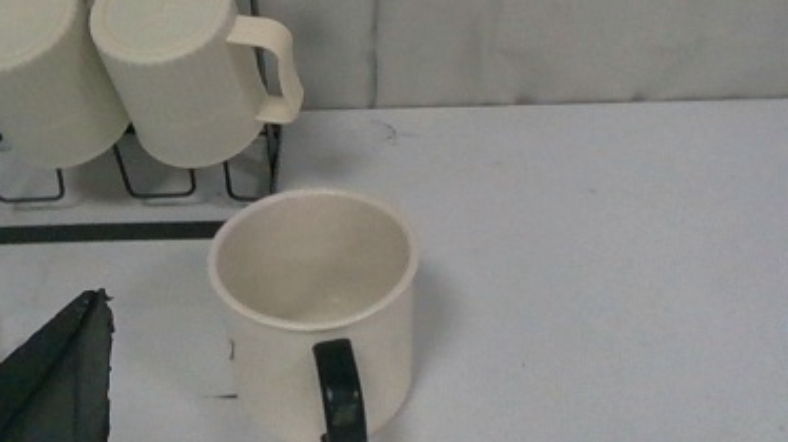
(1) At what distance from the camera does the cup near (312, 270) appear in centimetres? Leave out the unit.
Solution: 43.2
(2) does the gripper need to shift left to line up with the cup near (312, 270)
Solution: Yes.
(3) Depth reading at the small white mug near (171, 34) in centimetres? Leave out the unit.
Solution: 42.5
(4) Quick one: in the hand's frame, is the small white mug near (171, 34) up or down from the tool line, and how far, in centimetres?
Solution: down 11.2
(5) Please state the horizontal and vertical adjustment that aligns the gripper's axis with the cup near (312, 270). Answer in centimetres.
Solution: left 2.9, down 22.0
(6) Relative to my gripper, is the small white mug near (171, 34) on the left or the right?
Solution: left
